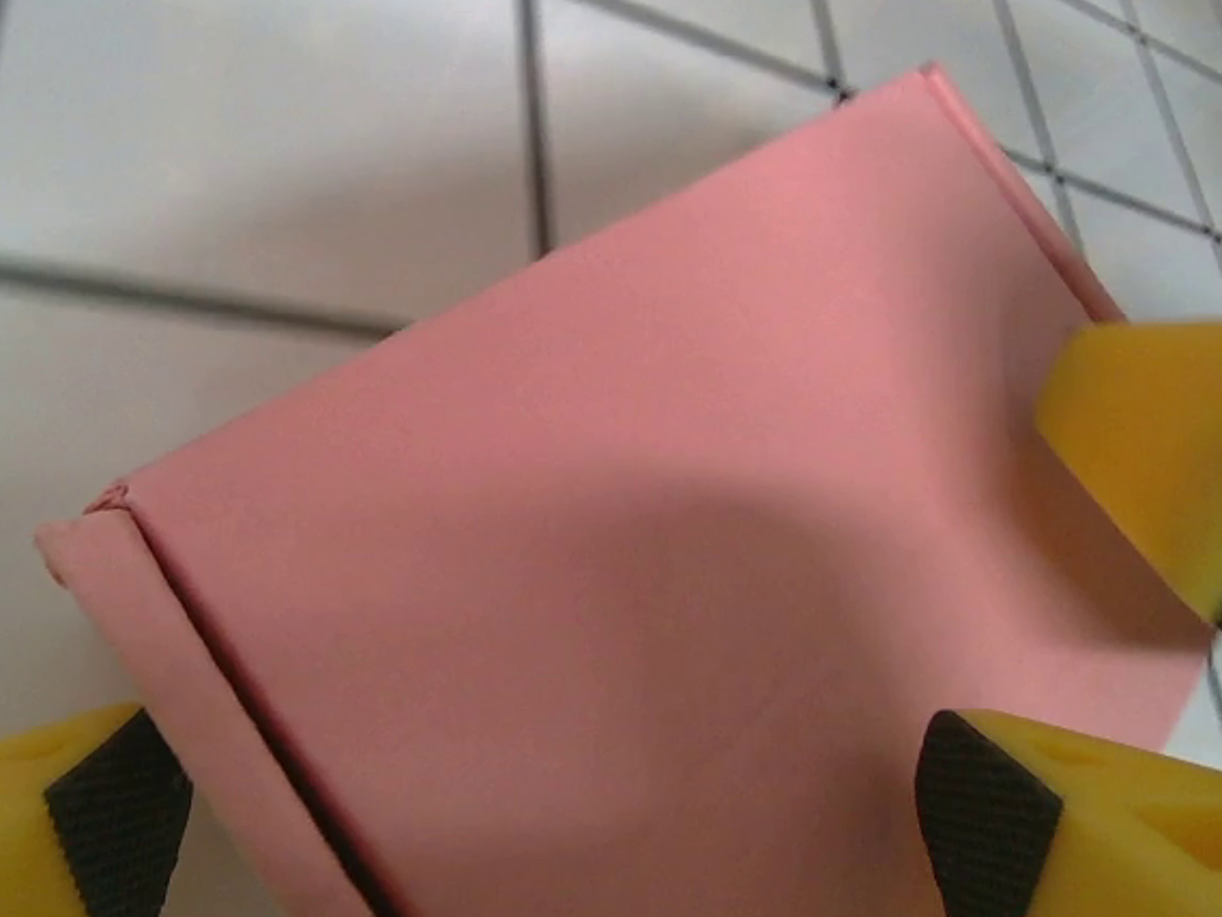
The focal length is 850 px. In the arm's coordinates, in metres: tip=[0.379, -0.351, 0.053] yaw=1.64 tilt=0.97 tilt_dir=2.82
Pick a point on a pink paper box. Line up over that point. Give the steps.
Pink paper box: at (570, 617)
Where the gripper would land: (556, 748)
Offset right in the picture ≈ -0.003 m
Offset up in the picture ≈ 0.012 m
Picture right, in the arm's axes = (cos(yaw), sin(yaw)) = (cos(1.64), sin(1.64)) = (-0.069, 0.998)
Picture up, in the arm's axes = (-sin(yaw), cos(yaw)) = (-0.998, -0.069)
Move = offset right × picture right + offset up × picture up = -0.003 × (-0.069, 0.998) + 0.012 × (-0.998, -0.069) = (-0.012, -0.004) m
Goal = tip + move = (0.379, -0.351) + (-0.012, -0.004) = (0.367, -0.355) m
Length of the move = √((-0.012)² + (-0.004)²) = 0.013 m
Lined up already (within 0.02 m)? 0.013 < 0.02, so yes
